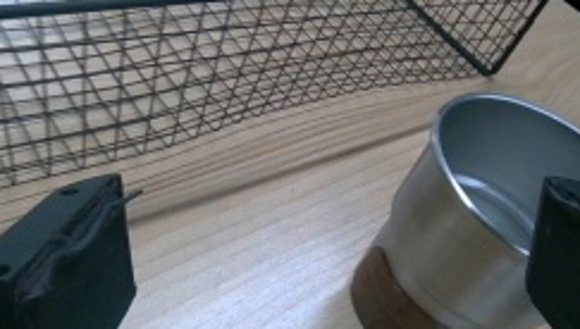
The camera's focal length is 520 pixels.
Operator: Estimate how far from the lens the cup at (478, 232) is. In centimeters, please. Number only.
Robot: 14.4
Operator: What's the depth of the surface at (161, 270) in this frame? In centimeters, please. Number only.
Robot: 19.8
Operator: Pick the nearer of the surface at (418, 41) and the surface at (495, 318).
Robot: surface at (495, 318)
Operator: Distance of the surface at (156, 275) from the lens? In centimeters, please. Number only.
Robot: 19.6
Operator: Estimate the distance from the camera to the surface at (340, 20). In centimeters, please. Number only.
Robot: 37.2
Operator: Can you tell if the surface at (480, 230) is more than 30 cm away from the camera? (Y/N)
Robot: N.
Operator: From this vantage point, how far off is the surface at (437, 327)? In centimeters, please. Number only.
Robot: 17.6
